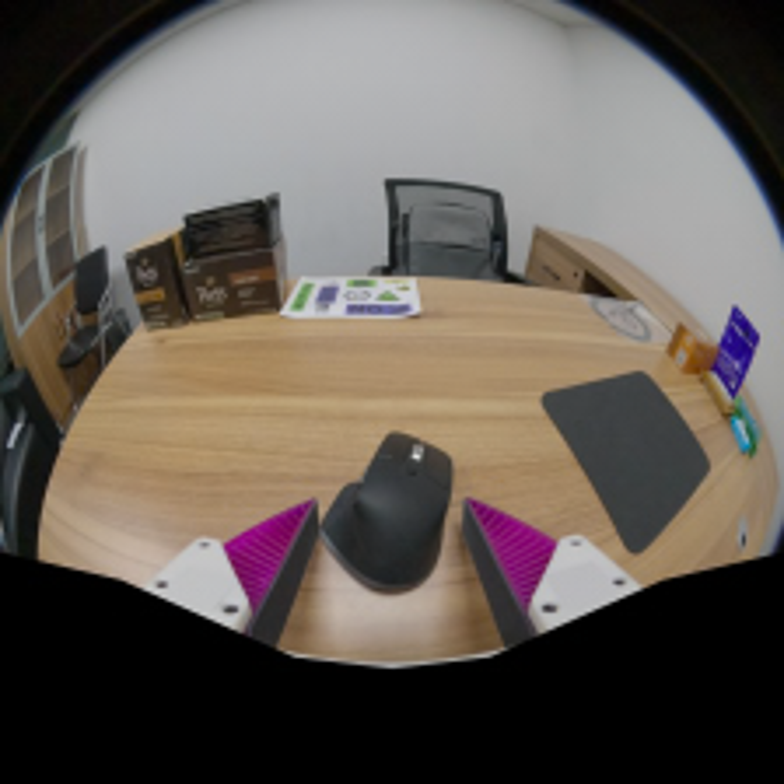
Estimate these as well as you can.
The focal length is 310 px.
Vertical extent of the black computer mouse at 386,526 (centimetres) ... 4.5
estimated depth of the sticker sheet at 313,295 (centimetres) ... 45.3
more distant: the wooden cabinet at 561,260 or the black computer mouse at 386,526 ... wooden cabinet
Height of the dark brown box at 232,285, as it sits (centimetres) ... 9.2
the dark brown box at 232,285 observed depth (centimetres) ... 36.8
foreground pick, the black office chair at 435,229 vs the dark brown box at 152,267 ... dark brown box
